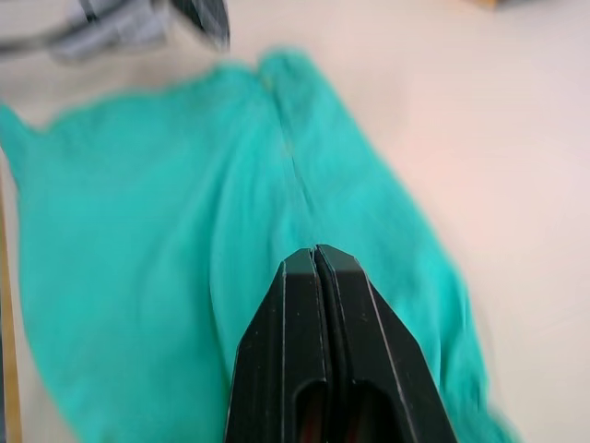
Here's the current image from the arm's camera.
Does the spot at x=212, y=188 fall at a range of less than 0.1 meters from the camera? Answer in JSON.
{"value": false}
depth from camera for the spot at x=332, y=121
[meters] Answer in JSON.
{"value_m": 0.294}
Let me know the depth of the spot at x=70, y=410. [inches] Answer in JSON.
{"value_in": 6.6}
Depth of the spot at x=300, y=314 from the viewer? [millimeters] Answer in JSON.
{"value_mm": 66}
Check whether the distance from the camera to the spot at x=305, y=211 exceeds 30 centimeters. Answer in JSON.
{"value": false}
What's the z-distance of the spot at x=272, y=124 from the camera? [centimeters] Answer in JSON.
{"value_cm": 28.9}
